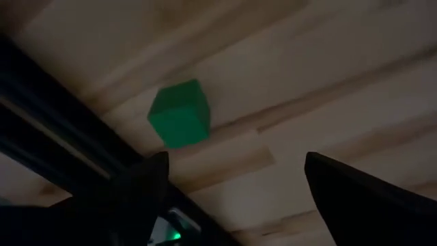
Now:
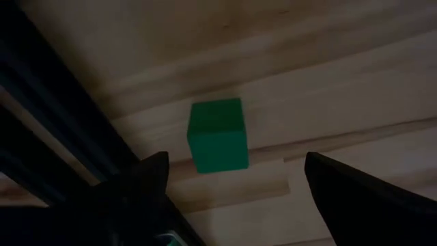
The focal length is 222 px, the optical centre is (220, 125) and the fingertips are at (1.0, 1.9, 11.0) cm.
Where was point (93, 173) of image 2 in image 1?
[99, 166]
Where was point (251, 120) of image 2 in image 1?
[214, 97]
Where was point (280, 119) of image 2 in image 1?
[240, 91]
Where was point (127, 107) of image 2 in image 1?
[110, 103]
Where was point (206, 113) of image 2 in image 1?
[168, 95]
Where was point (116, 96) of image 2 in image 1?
[101, 95]
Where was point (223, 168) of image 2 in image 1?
[189, 140]
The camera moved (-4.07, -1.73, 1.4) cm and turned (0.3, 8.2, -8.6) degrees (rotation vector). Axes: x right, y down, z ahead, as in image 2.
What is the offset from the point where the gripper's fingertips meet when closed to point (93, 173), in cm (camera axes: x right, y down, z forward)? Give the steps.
Match in image 1: (99, 166)
Lens distortion: small
With the camera's turn undone = (99, 166) rotated by (-0.3, -8.2, 8.6) degrees = (48, 148)
Shift in x = 48 − 93 = -45 px
Pixels from centre = 48 − 220 = -172 px
Depth = (focal length × move right − pixels from centre × move ahead) / shift = (222 × (-4.07) − (-172) × 1.4) / (-45) = (-903.54 − (-240.8)) / (-45) = -662.74 / (-45) = 14.7 cm
Right of the camera ≈ -8.5 cm
Down from the camera ≈ 3.3 cm
Offset = (right, down, depth) − fingertips = (-8.5, 3.3, 14.7) − (1.0, 1.9, 11.0) = (-9.5, 1.4, 3.7) cm
Between the fingers? no
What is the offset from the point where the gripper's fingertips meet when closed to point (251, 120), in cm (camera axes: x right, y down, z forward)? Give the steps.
Match in image 1: (214, 97)
Lens distortion: small
With the camera's turn undone = (214, 97) rotated by (-0.3, -8.2, 8.6) degrees = (186, 95)
Shift in x = 186 − 251 = -65 px
Pixels from centre = 186 − 220 = -34 px
Depth = (focal length × move right − pixels from centre × move ahead) / shift = (222 × (-4.07) − (-34) × 1.4) / (-65) = (-903.54 − (-47.6)) / (-65) = -855.94 / (-65) = 13.2 cm
Right of the camera = (x − centre x) × depth / focal length = (251 − 220) × 13.2 / 222 = 1.8 cm
Down from the camera = (y − centre y) × depth / focal length = (120 − 125) × 13.2 / 222 = -0.3 cm
Offset = (right, down, depth) − fingertips = (1.8, -0.3, 13.2) − (1.0, 1.9, 11.0) = (0.8, -2.2, 2.2) cm
Between the fingers? no
